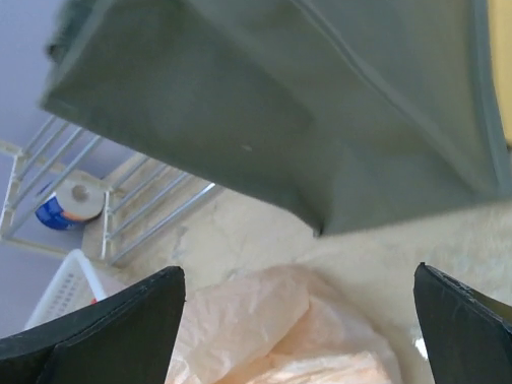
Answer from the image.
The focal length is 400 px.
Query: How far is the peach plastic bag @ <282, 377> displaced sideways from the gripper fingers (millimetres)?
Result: 10mm left, approximately.
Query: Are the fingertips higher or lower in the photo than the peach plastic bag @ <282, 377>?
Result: In the photo, the fingertips appear higher than the peach plastic bag @ <282, 377>.
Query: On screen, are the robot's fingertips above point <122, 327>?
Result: Yes.
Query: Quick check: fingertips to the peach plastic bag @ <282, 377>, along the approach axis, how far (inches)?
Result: It's 0.4in.
